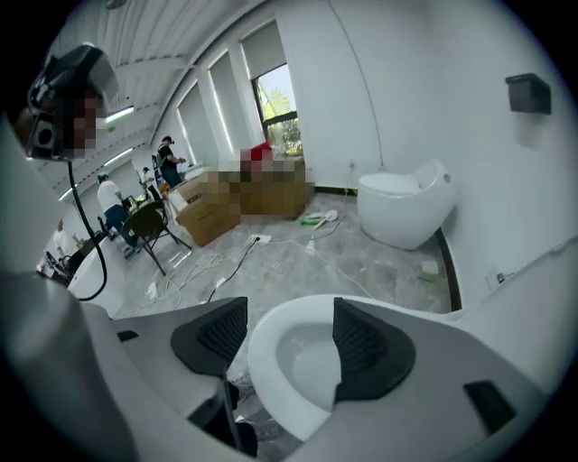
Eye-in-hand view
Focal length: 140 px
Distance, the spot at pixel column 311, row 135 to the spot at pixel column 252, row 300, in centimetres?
181 cm

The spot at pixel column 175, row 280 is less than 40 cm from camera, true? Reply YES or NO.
NO

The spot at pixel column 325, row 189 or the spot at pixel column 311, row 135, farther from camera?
the spot at pixel column 325, row 189

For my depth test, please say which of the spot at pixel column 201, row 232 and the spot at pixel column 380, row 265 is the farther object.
the spot at pixel column 201, row 232

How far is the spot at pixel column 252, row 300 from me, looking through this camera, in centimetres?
82 cm

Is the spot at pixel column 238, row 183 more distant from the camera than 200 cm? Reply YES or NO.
NO

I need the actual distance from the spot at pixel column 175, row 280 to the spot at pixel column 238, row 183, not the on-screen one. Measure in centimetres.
118 cm

